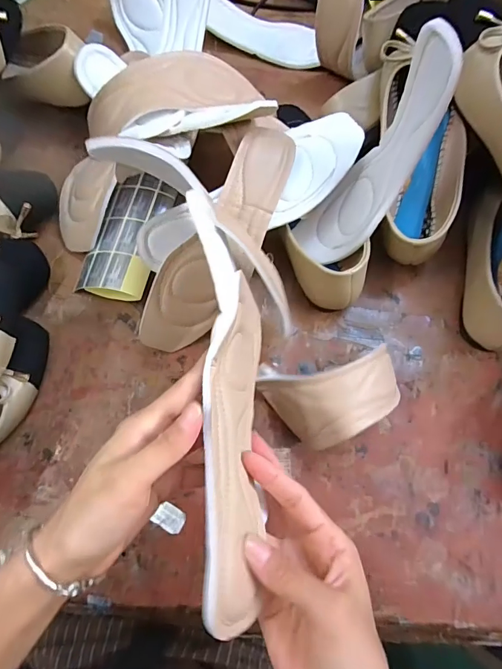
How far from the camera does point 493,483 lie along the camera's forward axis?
0.384 meters

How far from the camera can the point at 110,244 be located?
0.425 meters

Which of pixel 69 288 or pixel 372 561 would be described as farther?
pixel 69 288

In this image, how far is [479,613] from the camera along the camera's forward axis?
35.4 cm

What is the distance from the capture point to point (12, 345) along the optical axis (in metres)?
0.345

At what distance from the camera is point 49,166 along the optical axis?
478 millimetres

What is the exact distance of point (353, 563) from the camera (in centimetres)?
24.6

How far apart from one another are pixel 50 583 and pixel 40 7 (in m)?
0.668

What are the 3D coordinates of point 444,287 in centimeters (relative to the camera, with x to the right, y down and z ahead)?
(20.6, -5.0, 44.2)

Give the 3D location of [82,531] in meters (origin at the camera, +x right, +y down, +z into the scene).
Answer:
(-0.085, 0.099, 0.209)

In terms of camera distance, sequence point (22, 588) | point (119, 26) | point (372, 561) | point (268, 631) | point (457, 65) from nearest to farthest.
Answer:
point (22, 588)
point (268, 631)
point (457, 65)
point (372, 561)
point (119, 26)

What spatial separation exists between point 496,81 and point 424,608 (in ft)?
1.470

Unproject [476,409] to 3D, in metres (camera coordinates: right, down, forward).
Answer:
(0.221, 0.073, 0.406)

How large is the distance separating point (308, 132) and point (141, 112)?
0.166m

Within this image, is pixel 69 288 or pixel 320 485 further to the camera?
pixel 69 288

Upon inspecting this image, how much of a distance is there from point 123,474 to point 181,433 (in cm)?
3.7

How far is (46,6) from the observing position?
54.5 cm

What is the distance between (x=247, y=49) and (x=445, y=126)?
27.6 centimetres

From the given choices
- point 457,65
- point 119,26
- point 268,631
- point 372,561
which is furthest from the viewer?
point 119,26

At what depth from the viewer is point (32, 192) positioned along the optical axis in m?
0.420

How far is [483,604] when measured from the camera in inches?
14.01

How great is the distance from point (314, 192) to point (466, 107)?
0.150m

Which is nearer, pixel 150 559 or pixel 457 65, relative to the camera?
pixel 457 65
